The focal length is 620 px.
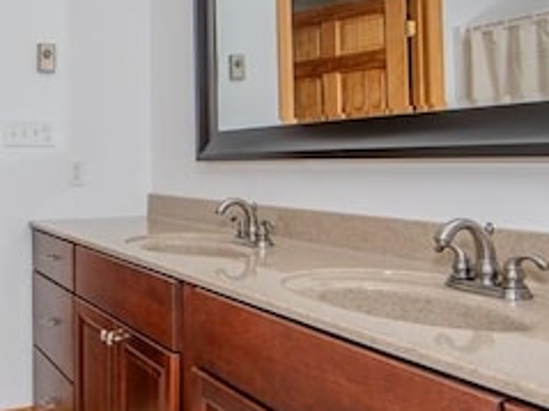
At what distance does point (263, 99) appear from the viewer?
1.99 m

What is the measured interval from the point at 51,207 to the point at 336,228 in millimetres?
1228

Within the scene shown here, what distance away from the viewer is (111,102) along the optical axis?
251 cm

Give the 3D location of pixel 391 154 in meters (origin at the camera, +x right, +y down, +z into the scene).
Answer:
(0.25, -0.12, 1.58)

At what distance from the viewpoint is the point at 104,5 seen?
8.12 feet

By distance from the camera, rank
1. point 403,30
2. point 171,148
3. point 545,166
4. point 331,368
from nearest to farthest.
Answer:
point 331,368, point 545,166, point 403,30, point 171,148

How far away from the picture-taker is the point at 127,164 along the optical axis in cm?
256

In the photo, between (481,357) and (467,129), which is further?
(467,129)

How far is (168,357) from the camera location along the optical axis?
1358mm

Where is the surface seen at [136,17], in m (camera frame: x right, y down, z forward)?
(-0.60, -0.81, 2.56)

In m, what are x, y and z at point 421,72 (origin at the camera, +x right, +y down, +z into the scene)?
(0.31, -0.31, 1.53)

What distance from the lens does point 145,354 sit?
1.44 meters

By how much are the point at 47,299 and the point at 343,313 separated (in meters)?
1.48

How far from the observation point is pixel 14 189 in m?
2.27

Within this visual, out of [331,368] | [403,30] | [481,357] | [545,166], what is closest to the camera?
[481,357]

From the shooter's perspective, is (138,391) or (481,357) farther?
(138,391)

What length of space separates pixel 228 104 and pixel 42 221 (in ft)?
2.88

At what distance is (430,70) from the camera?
1.51 m

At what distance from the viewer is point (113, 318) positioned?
160 centimetres

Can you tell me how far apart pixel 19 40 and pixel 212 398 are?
5.56 feet

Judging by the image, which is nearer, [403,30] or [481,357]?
[481,357]

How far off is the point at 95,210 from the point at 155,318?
1192 mm

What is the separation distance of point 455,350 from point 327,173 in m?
1.01
